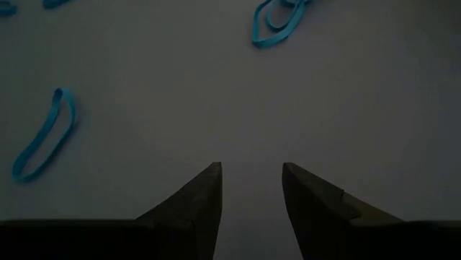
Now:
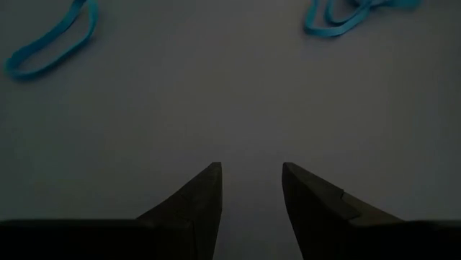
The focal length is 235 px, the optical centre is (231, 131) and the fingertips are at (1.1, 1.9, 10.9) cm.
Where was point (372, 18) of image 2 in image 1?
[310, 12]
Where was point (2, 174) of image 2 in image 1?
out of view
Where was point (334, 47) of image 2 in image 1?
[283, 51]
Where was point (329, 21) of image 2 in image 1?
[272, 28]
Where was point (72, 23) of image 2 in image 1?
[56, 117]
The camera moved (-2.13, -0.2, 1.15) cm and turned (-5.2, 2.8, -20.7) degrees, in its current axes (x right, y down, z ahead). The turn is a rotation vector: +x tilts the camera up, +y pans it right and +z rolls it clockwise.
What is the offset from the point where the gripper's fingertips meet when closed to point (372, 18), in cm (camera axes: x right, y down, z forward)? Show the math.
In image 1: (310, 12)
Lens distortion: small
With the camera's turn undone = (310, 12) rotated by (5.2, -2.8, 20.7) degrees = (342, 22)
Shift in x = 342 - 372 = -30 px
Pixels from centre = 342 - 231 = 111 px
Depth = (focal length · move right - pixels from centre · move ahead) / shift = (235 · (-2.13) - 111 · 1.15) / (-30) = (-500.55 - 127.65) / (-30) = -628.2 / (-30) = 20.9 cm
Right of the camera ≈ 12.7 cm
Down from the camera ≈ -10.2 cm
From the fingertips = (right, down, depth) - fingertips = (12.7, -10.2, 20.9) - (1.1, 1.9, 10.9) = (11.6, -12.1, 10.0) cm
Would the fingertips close on that exact spot? no
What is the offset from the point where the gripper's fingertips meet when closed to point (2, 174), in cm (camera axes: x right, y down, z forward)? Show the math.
In image 1: out of view, so can't triangulate
Depth by eye ≈ 12.5 cm
Right of the camera = (x - centre x) · depth / focal length = (2 - 231) · 12.5 / 235 = -12.2 cm
Down from the camera = (y - centre y) · depth / focal length = (174 - 131) · 12.5 / 235 = 2.3 cm
From the fingertips = (right, down, depth) - fingertips = (-12.2, 2.3, 12.5) - (1.1, 1.9, 10.9) = (-13.3, 0.4, 1.6) cm
Would the fingertips close on that exact spot? no
